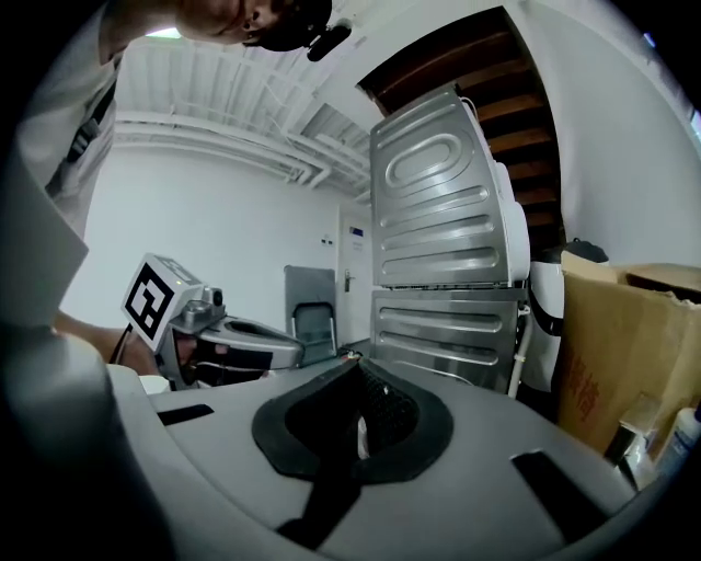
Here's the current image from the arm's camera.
**Is the spot at (359,175) set back farther from the camera than the spot at (405,186)?
(A) Yes (B) No**
(A) Yes

**how far the spot at (359,175) from the spot at (411,307)
(A) 126.0 cm (B) 226.7 cm**
(B) 226.7 cm

**What distance separates the spot at (393,354) from the camera?
(A) 31.5 cm (B) 56.8 cm**
(B) 56.8 cm

**Which sits closer to the camera, the spot at (451,220) or the spot at (411,307), in this frame?
(A) the spot at (451,220) (B) the spot at (411,307)**
(A) the spot at (451,220)

**what is distance of the spot at (423,205) to the camera
(A) 28.7 cm (B) 50.6 cm (C) 16.2 cm**
(B) 50.6 cm

**Give an estimate of the distance between the spot at (451,220) and the spot at (423,205).
(A) 16.2 cm (B) 11.5 cm**
(B) 11.5 cm

